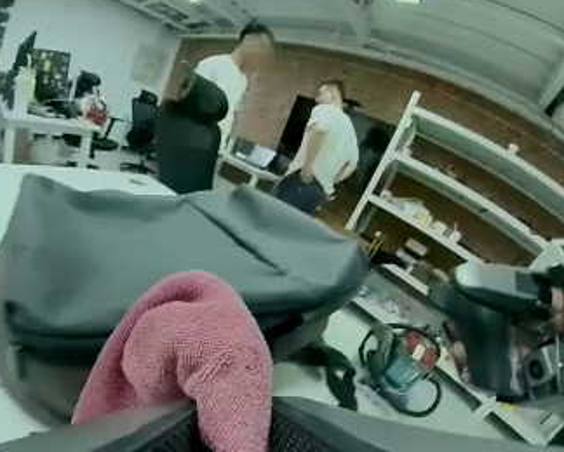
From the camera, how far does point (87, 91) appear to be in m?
2.415

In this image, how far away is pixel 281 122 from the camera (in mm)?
3619

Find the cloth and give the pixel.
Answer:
[188, 350]

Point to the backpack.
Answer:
[129, 235]

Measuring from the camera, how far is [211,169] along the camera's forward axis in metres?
1.187

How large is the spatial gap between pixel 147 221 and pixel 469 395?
123.22 inches

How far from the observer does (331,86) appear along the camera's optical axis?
6.286 ft

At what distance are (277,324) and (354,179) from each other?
272.3 cm

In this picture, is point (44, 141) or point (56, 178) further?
point (44, 141)

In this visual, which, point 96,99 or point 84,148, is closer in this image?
point 84,148

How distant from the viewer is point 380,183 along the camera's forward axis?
2818mm

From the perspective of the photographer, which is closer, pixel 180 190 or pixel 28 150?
pixel 180 190

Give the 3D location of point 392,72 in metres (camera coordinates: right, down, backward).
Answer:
(1.321, -1.814, -2.923)

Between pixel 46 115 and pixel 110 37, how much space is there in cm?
379.9

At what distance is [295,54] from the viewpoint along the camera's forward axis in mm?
3530

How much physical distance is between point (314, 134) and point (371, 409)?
1.736 meters

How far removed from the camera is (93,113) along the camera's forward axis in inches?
92.57

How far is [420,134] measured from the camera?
9.036 feet

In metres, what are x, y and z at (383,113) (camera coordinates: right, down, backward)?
(1.182, -1.300, -2.981)
